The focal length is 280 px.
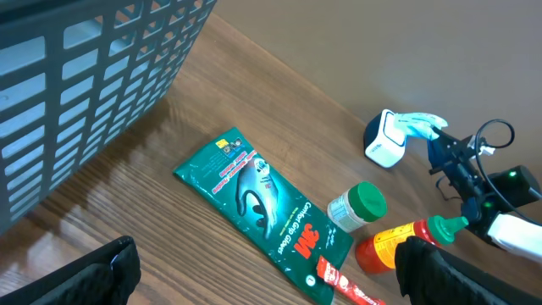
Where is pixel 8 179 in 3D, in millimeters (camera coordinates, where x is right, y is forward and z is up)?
(-189, 196, -19)

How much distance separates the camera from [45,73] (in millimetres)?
152

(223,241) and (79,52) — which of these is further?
(223,241)

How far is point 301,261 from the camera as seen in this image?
15.87 inches

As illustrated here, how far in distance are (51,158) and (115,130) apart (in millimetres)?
117

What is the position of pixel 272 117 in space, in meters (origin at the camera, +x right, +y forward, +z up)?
(0.000, 0.581, 0.075)

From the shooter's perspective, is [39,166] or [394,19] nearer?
[39,166]

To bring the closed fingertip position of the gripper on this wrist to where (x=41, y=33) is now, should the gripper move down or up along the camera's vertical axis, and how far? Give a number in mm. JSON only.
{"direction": "up", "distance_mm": 91}

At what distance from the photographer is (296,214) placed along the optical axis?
1.453 ft

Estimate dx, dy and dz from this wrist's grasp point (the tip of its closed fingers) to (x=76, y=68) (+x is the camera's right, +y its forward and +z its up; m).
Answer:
(-0.138, 0.097, 0.094)

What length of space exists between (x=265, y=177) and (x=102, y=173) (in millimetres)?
228

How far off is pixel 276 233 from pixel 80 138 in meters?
0.272

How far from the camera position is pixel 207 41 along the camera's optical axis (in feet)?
2.009

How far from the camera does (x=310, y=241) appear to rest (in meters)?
0.430

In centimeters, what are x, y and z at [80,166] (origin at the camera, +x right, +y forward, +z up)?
(-22.5, 31.9, -1.6)

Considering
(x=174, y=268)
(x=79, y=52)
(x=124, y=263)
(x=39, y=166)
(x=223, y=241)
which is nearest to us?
(x=124, y=263)

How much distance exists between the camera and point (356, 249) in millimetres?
487

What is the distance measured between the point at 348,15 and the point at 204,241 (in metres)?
0.577

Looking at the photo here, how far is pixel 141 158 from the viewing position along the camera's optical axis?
0.376 m

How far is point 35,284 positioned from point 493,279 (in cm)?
10.6

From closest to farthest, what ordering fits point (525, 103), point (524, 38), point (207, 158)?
point (207, 158), point (524, 38), point (525, 103)

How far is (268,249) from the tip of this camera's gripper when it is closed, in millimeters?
306

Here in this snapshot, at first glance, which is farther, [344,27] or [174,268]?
[344,27]

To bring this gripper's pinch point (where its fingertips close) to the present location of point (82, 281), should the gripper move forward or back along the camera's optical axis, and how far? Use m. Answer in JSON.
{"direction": "back", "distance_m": 0.027}

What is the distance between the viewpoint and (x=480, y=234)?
1.735 feet

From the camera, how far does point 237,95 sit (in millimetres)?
562
